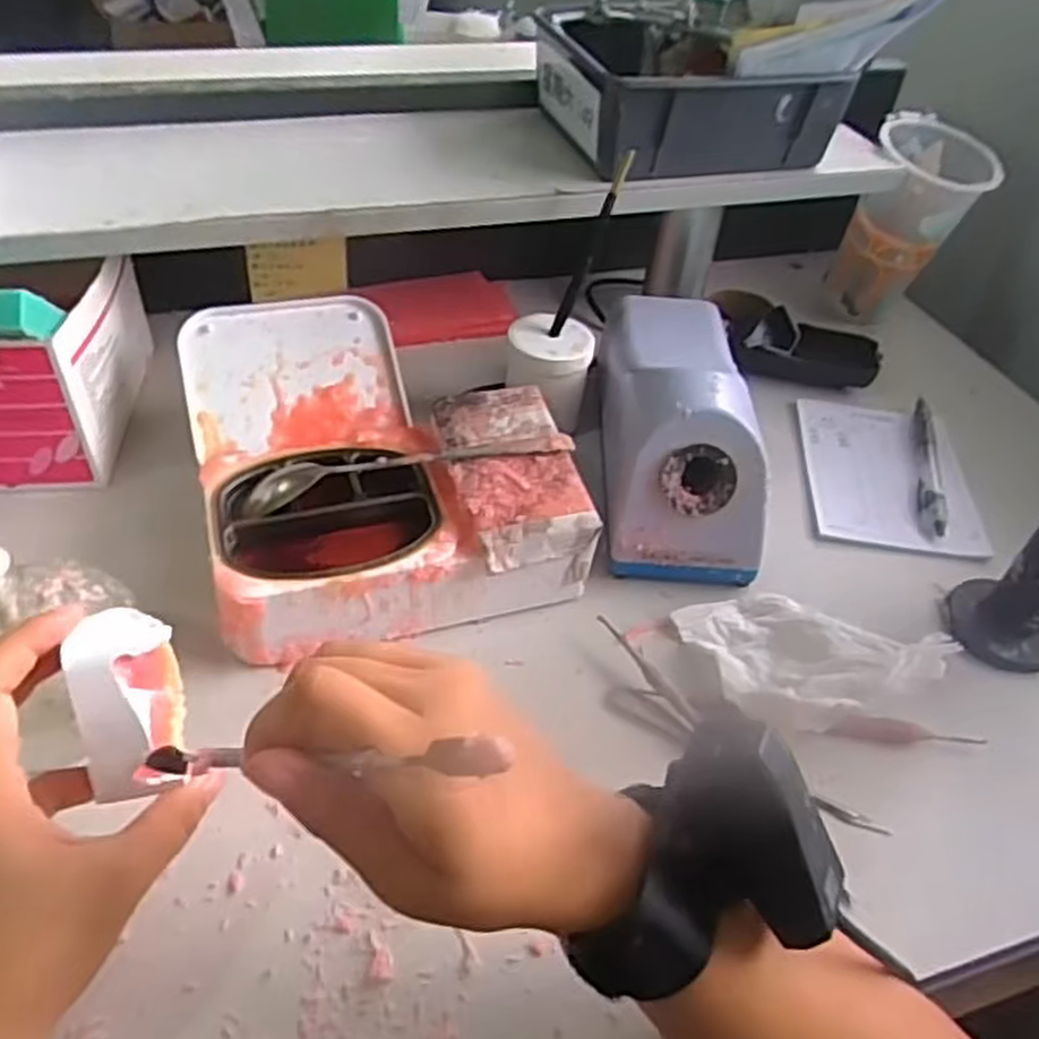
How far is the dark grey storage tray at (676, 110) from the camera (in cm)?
59.0
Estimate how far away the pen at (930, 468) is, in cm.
58.9
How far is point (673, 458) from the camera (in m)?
0.497
